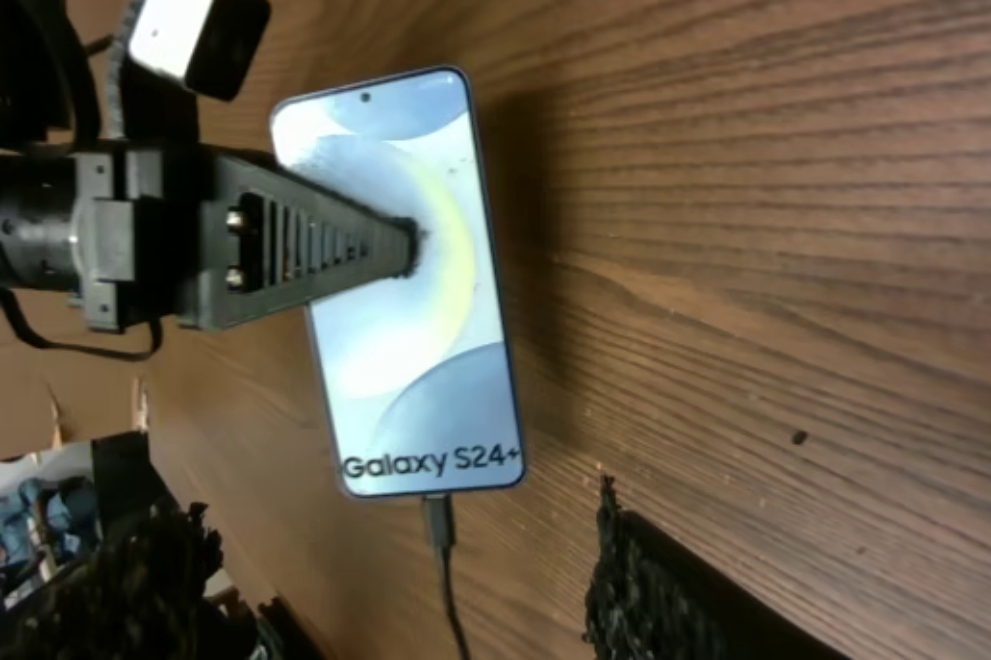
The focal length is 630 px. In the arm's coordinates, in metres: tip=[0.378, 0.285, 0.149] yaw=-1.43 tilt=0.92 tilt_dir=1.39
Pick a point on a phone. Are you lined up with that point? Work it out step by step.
Phone: at (376, 139)
Going straight down, the gripper lands at: (805, 369)
Gap right in the image ≈ -0.122 m
Gap up in the image ≈ 0.072 m
Image right, in the arm's axes = (cos(yaw), sin(yaw)) = (cos(-1.43), sin(-1.43)) = (0.140, -0.990)
Image up, in the arm's axes = (-sin(yaw), cos(yaw)) = (0.990, 0.140)
Move = gap right · image right + gap up · image up = -0.122 · (0.140, -0.990) + 0.072 · (0.990, 0.140) = (0.054, 0.131) m
New position = tip + move = (0.378, 0.285) + (0.054, 0.131) = (0.432, 0.416) m
Distance to move = √(0.054² + 0.131²) = 0.142 m
Lined up (within 0.02 m)? 0.142 ≥ 0.02, so no
